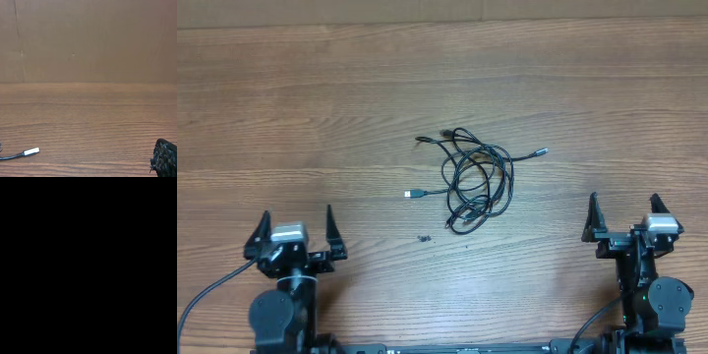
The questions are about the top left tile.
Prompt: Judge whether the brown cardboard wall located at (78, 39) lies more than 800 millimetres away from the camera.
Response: no

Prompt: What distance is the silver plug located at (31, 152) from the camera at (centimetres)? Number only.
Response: 30.6

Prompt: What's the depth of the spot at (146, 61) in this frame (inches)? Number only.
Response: 24.6

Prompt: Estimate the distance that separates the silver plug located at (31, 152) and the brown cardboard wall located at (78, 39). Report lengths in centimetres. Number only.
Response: 40.6

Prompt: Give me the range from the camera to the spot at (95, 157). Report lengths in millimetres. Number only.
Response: 311

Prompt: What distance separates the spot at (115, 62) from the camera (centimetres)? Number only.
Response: 61.5

